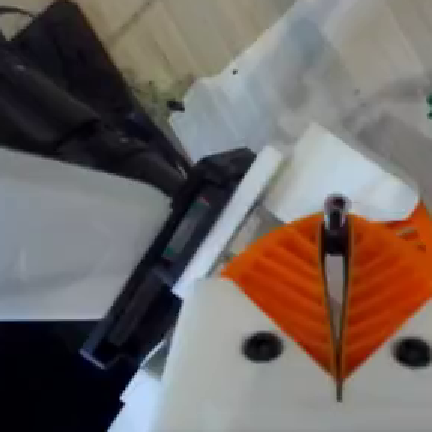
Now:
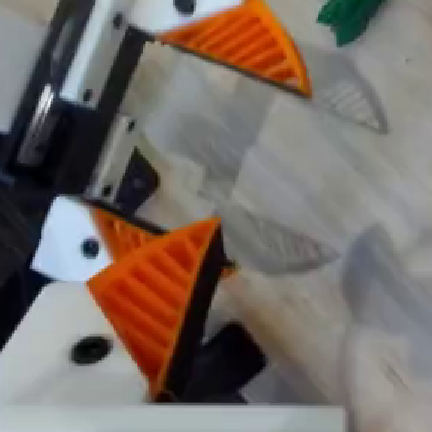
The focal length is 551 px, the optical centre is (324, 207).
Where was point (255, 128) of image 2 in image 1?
hidden
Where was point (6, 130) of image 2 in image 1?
[104, 314]
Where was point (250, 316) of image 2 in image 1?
hidden
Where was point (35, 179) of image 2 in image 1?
[125, 350]
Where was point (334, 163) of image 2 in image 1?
hidden
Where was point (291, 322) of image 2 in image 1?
hidden
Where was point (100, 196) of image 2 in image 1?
hidden
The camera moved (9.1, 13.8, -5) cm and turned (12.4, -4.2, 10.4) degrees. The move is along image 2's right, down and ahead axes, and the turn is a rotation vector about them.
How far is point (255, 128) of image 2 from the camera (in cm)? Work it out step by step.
In image 1: hidden, so can't triangulate
Depth by eye ~ 44.2 cm
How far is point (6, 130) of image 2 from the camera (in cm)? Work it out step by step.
In image 1: (104, 314)
Lens distortion: small
Corrected for the turn = (104, 314) rotated by (-12.4, 4.2, -10.4) degrees = (170, 478)
Shift in y = 478 - 130 = 348 px
Pixels from centre = 478 - 207 = 271 px
Depth = (focal length * move down - pixels from centre * move ahead) / shift = (551 * 13.8 - 271 * (-5)) / 348 = (7603.8 - (-1355)) / 348 = 8958.8 / 348 = 25.7 cm
